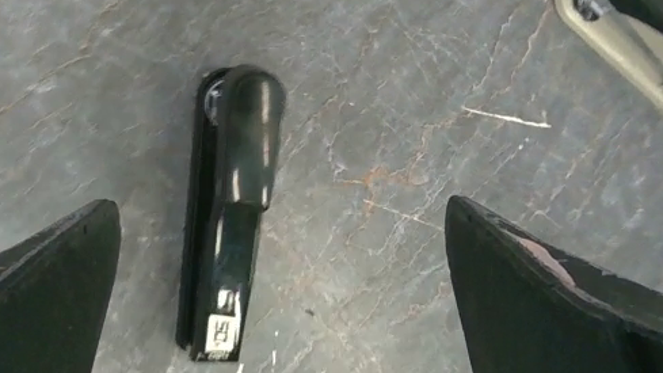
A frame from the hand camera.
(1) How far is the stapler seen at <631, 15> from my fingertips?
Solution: roughly 320mm
